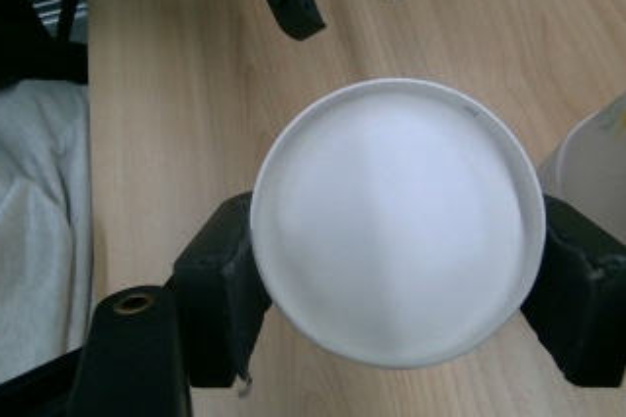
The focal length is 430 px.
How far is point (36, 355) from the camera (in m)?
0.24
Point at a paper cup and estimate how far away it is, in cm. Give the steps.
Pixel: (398, 222)
Edge pixels: (294, 120), (500, 326)
Size in pixels = √((500 - 294)² + (326 - 120)²) = 291 px
Real size ≈ 5.4 cm
Distance = focal length · real size / size in pixels = 430 · 5.4 / 291 = 8.0 cm
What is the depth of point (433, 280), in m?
0.08
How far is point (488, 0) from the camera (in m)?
0.33
